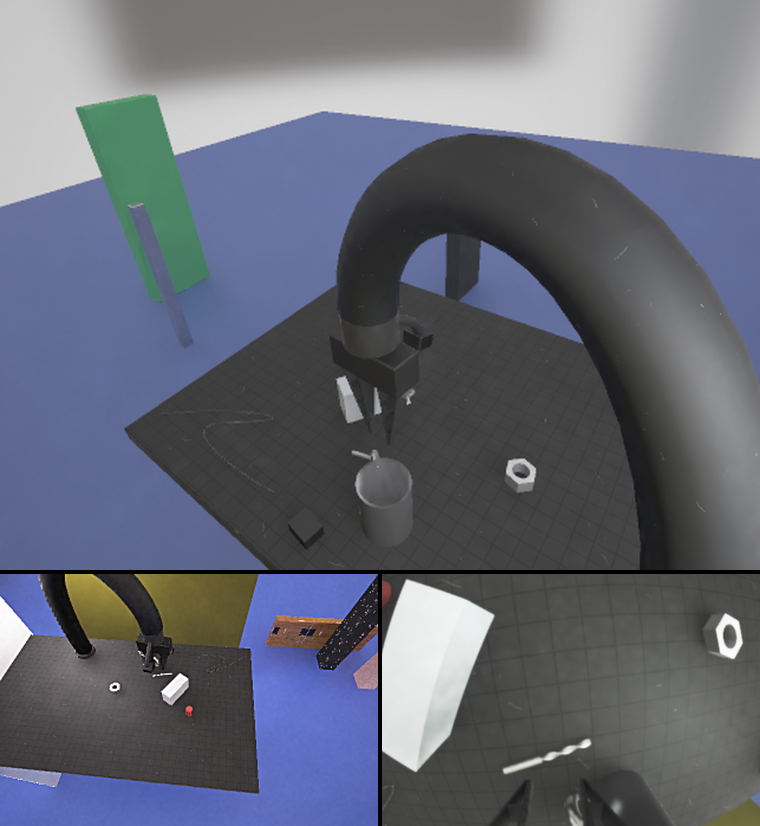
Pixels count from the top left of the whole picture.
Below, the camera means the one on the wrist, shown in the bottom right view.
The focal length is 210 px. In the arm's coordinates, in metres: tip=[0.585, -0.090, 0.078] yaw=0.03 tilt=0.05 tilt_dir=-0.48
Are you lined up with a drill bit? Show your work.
Drill bit: at (545, 758)
Spot straight below the gripper: (552, 747)
Offset right in the image ≈ -0.007 m
Offset up in the image ≈ -0.008 m
Image right, in the arm's axes = (cos(yaw), sin(yaw)) = (cos(0.03), sin(0.03)) = (1.000, 0.030)
Image up, in the arm's axes = (-sin(yaw), cos(yaw)) = (-0.030, 1.000)
Move = offset right × image right + offset up × image up = -0.007 × (1.000, 0.030) + (-0.008) × (-0.030, 1.000) = (-0.007, -0.008) m
Goal = tip + move = (0.585, -0.090) + (-0.007, -0.008) = (0.578, -0.098) m
Distance to move = √((-0.007)² + (-0.008)²) = 0.011 m
Lined up (within 0.02 m)? 0.011 < 0.02, so yes
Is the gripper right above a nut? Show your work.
Nut: at (729, 635)
Spot straight below the gripper: (552, 747)
Offset right in the image ≈ 0.183 m
Offset up in the image ≈ 0.107 m
Image right, in the arm's axes = (cos(yaw), sin(yaw)) = (cos(0.03), sin(0.03)) = (1.000, 0.030)
Image up, in the arm's axes = (-sin(yaw), cos(yaw)) = (-0.030, 1.000)
Move = offset right × image right + offset up × image up = 0.183 × (1.000, 0.030) + 0.107 × (-0.030, 1.000) = (0.180, 0.112) m
Goal = tip + move = (0.585, -0.090) + (0.180, 0.112) = (0.765, 0.022) m
Distance to move = √(0.180² + 0.112²) = 0.212 m
Lined up (within 0.02 m)? 0.212 ≥ 0.02, so no
